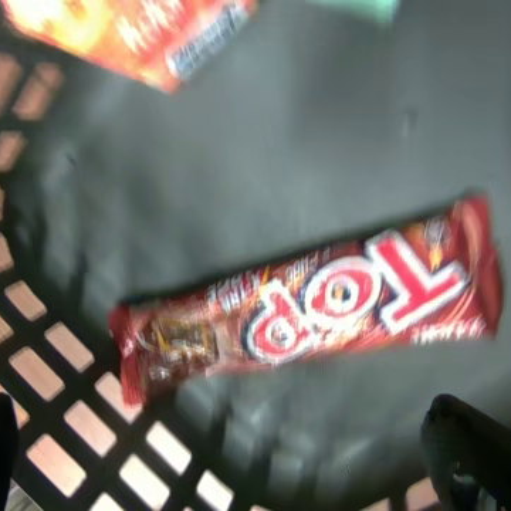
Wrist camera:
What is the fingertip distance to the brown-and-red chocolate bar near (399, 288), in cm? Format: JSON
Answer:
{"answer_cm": 11}
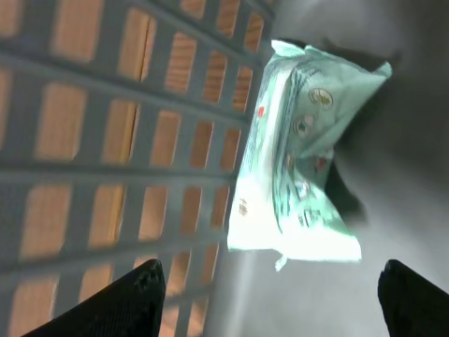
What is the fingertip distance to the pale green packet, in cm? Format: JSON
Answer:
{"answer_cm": 9}
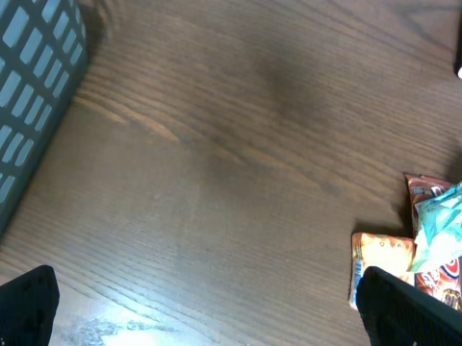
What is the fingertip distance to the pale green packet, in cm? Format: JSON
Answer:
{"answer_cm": 30}
